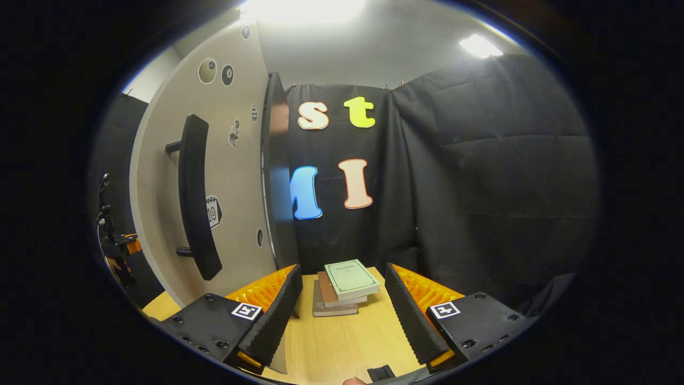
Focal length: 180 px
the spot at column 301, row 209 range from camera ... 80 centimetres
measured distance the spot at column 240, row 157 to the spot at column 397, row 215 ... 83 centimetres
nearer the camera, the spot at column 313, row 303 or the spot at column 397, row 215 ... the spot at column 313, row 303
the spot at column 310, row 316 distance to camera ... 46 centimetres
